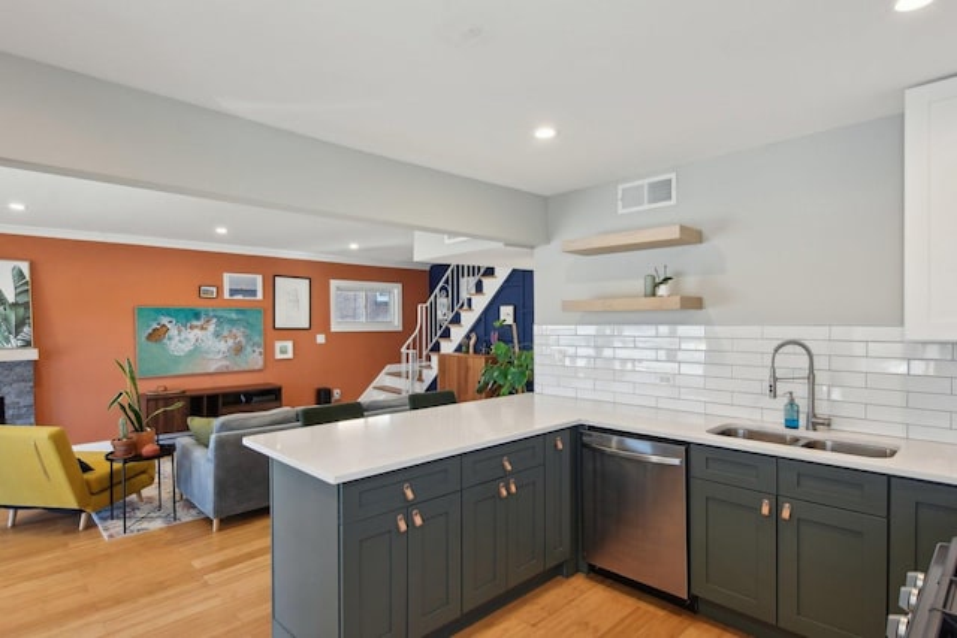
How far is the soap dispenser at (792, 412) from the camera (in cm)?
267.8
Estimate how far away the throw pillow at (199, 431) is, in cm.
418.0
